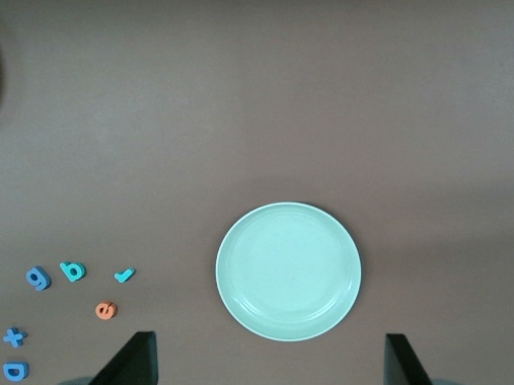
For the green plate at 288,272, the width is 19.9 centimetres.
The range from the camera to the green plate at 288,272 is 55.7 centimetres.
